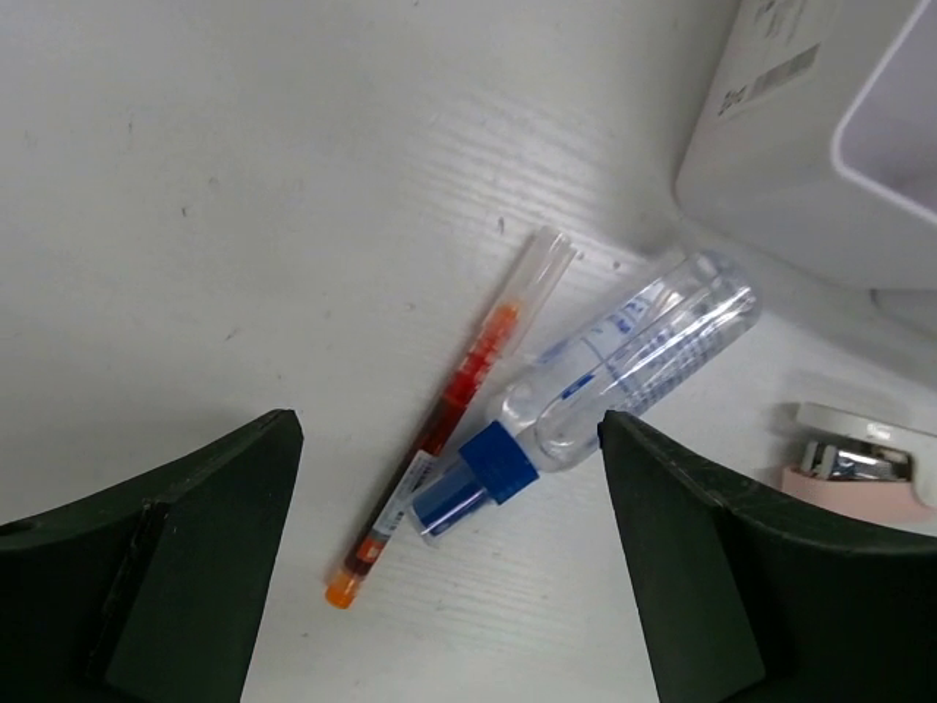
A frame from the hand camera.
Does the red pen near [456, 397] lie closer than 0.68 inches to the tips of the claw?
No.
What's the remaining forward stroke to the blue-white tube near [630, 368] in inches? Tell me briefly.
1.4 inches.
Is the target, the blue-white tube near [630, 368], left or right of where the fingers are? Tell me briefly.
Right, that's it.
